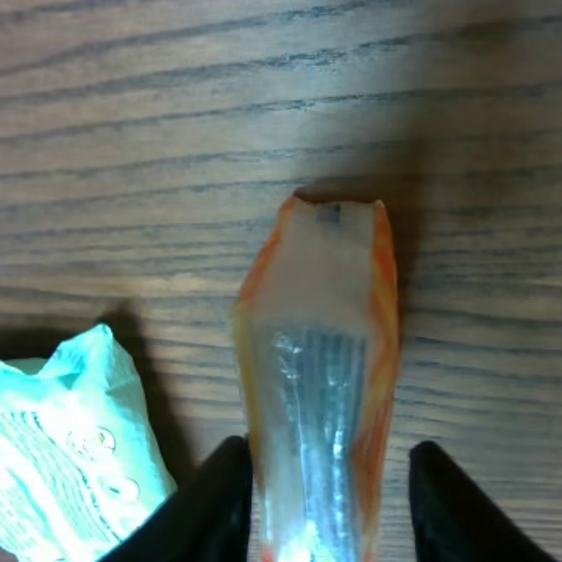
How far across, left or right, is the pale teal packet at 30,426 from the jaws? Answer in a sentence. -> Relative to the jaws, the side-to-side position of the pale teal packet at 30,426 is 8.4 centimeters left.
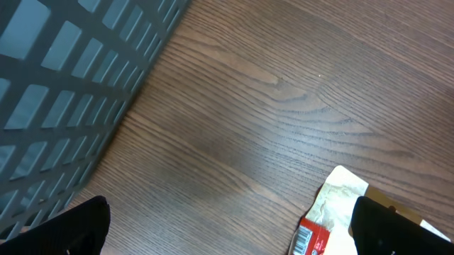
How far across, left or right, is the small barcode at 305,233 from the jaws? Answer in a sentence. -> Relative to the jaws, the side-to-side position of the small barcode at 305,233 is 9.0 centimeters right.
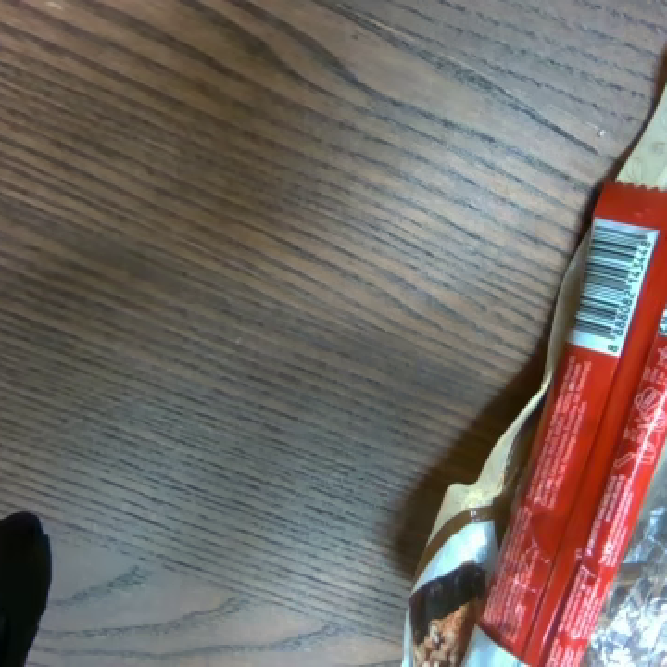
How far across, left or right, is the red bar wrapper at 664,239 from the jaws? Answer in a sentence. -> Relative to the jaws, the side-to-side position of the red bar wrapper at 664,239 is 7.4 centimeters right.
